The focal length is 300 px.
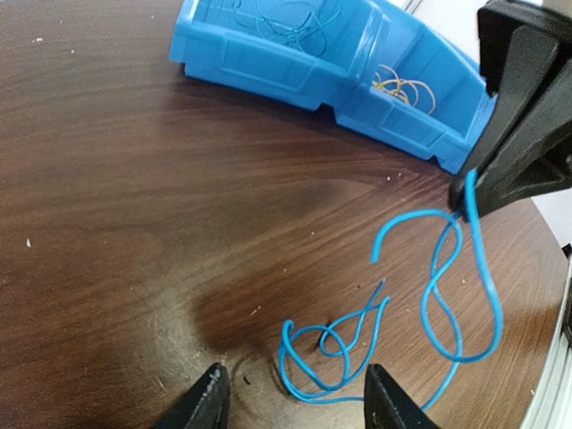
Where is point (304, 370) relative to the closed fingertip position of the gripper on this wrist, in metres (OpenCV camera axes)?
(0.005, 0.025, 0.053)

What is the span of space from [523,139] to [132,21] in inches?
14.80

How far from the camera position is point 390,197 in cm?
25.8

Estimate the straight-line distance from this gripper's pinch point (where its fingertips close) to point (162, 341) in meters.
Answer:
0.071

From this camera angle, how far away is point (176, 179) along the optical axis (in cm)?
17.7

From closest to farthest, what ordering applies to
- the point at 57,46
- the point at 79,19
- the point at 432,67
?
the point at 57,46
the point at 79,19
the point at 432,67

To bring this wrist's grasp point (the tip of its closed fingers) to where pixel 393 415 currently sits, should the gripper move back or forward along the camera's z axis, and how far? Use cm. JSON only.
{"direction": "back", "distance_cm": 3.1}

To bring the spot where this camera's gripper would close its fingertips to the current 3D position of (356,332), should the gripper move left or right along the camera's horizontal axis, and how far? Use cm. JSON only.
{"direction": "right", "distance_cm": 3.7}

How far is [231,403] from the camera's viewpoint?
0.123 meters

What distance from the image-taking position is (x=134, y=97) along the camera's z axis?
0.198m

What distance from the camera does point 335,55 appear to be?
0.834 feet

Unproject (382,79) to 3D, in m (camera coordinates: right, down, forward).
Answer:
(0.134, -0.218, 0.406)

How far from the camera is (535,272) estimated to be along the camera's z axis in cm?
33.2

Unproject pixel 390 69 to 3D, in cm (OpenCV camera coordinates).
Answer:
(15.2, -24.2, 41.4)

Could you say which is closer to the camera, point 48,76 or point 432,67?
point 48,76

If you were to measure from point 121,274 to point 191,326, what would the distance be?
0.145 feet

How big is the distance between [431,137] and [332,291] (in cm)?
19.8

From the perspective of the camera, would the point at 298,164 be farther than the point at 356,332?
Yes

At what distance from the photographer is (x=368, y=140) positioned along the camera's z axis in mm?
295

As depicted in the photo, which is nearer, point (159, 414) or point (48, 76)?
point (159, 414)

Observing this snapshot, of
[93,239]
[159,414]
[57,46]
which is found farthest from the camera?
[57,46]

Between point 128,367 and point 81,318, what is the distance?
0.032 metres

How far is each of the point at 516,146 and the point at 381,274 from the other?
5.56 inches

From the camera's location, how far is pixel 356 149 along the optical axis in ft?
0.901

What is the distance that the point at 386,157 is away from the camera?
0.291m

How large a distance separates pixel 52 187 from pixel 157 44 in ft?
0.644

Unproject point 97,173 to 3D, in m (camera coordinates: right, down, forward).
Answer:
(-0.118, -0.030, 0.154)
